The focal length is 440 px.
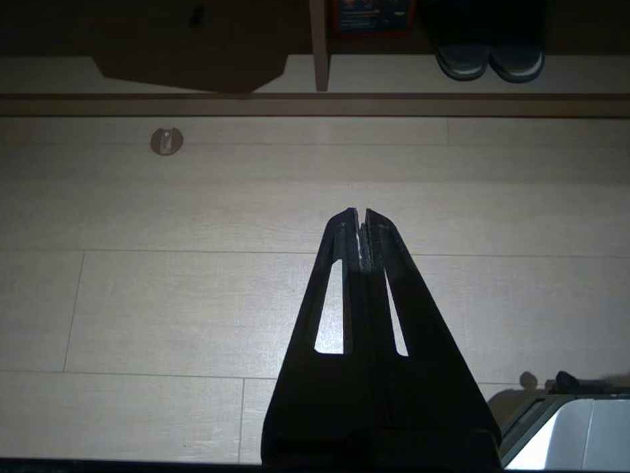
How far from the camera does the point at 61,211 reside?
0.750 metres

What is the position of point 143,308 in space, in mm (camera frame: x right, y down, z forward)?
(-271, 113, 693)

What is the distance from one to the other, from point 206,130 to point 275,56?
0.173 m

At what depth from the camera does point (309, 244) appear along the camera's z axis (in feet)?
2.332

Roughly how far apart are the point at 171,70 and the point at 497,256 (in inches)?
23.98

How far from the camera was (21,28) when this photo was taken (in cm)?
76.4

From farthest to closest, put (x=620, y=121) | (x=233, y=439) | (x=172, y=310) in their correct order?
(x=620, y=121), (x=172, y=310), (x=233, y=439)

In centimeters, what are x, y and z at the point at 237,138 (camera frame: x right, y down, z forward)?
(-13.4, -17.2, 77.1)

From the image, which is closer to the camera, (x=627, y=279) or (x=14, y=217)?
(x=627, y=279)

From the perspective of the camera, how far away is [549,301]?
26.26 inches

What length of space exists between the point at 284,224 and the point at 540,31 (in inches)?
19.94

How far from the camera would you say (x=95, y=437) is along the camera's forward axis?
25.23 inches

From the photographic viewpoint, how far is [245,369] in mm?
656

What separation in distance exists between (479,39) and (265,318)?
1.791 ft

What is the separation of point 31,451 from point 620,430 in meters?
0.755

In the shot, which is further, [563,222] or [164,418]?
[563,222]

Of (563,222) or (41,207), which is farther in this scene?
(41,207)

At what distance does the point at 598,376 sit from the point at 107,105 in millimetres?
894

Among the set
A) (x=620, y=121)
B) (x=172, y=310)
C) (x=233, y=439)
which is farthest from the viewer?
(x=620, y=121)

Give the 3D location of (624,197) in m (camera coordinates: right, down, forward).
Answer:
(0.505, -0.064, 0.707)

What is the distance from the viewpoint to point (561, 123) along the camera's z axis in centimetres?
74.8

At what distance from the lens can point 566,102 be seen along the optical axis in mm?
703

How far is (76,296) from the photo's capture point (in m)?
0.706
